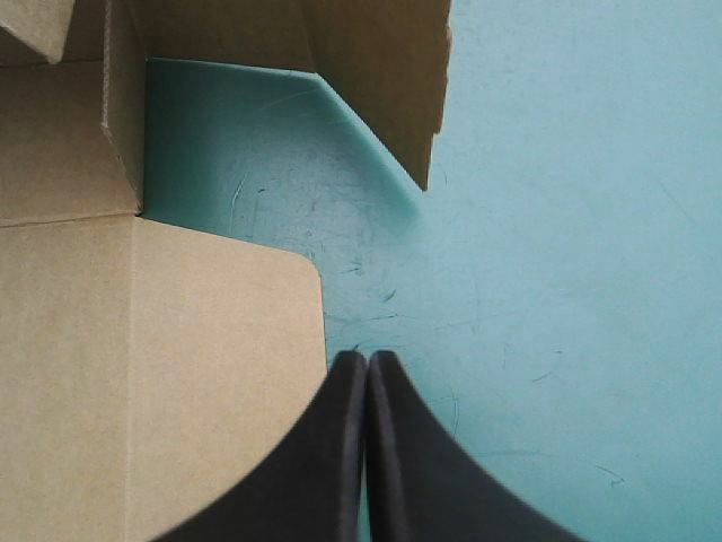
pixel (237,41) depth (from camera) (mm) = 303
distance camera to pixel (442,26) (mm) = 196
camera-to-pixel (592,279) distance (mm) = 292
